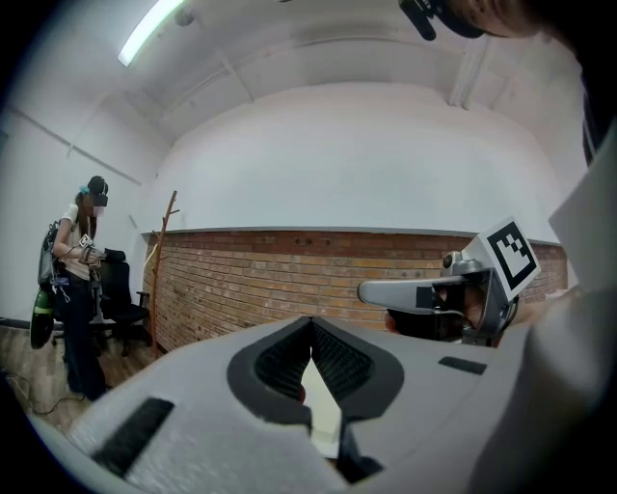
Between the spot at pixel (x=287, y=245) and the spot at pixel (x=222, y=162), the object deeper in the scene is the spot at pixel (x=222, y=162).
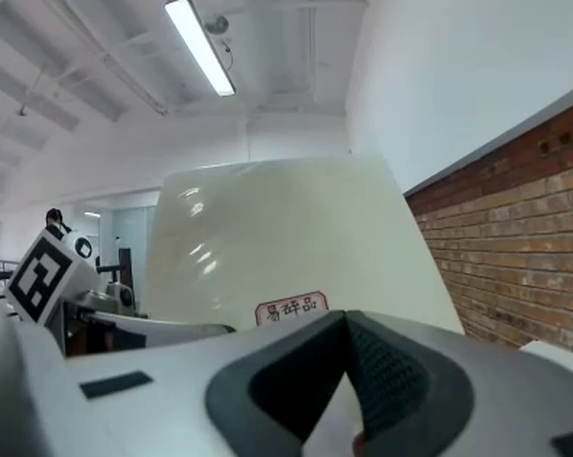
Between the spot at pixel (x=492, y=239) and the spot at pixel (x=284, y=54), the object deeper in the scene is the spot at pixel (x=284, y=54).
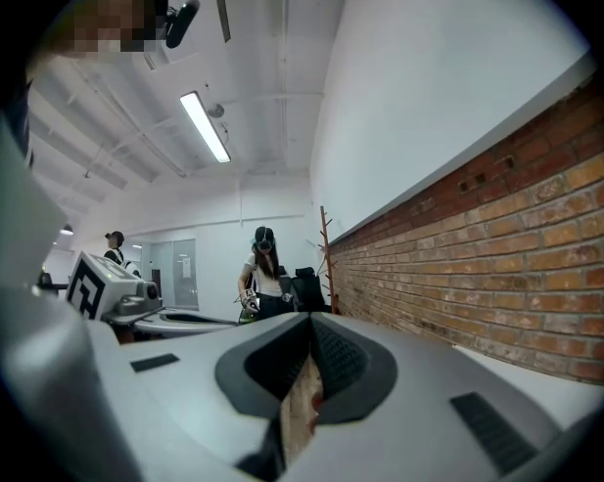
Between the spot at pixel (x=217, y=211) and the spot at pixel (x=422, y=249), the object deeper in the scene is the spot at pixel (x=217, y=211).
